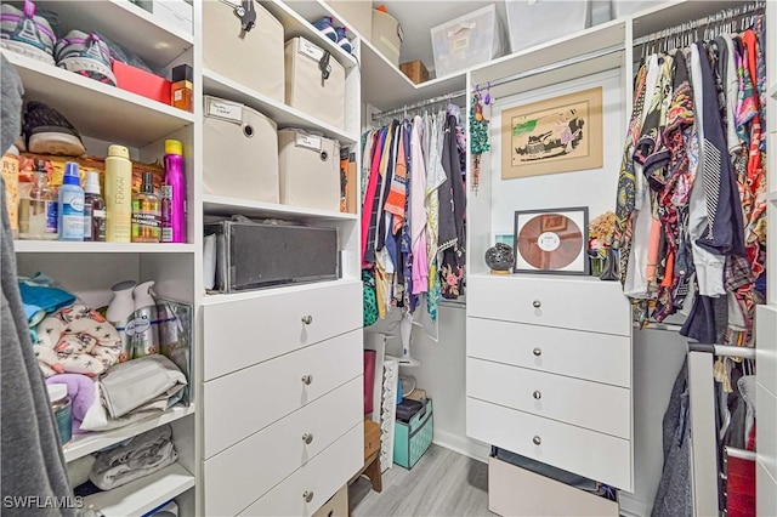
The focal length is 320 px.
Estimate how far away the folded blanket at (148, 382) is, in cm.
74.9
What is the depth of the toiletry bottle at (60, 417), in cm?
63.0
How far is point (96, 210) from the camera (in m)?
0.69
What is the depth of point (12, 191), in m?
0.59
